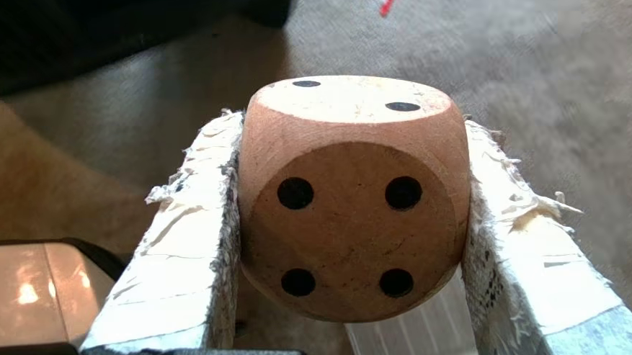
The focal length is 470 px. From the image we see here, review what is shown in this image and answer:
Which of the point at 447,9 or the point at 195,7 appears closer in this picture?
the point at 195,7

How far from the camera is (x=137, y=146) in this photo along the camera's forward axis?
0.716 meters

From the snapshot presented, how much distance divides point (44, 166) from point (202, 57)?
0.989ft

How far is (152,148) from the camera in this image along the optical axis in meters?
0.715

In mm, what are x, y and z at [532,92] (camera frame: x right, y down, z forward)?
(347, -137, 744)

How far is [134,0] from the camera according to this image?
287mm

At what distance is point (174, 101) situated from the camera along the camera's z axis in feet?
2.411

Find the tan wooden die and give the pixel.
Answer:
(352, 199)

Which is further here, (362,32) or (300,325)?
(362,32)

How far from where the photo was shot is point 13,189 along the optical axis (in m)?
0.699

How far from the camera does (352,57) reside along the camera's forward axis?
0.755 meters

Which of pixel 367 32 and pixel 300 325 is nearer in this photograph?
pixel 300 325

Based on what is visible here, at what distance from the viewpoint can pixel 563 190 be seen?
706mm

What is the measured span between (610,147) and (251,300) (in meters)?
0.598

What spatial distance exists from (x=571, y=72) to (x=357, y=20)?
1.186 ft

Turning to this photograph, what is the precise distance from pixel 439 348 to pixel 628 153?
425 mm

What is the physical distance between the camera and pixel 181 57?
753mm

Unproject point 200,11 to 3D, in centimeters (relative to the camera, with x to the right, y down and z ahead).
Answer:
(-7.5, -10.7, 29.1)
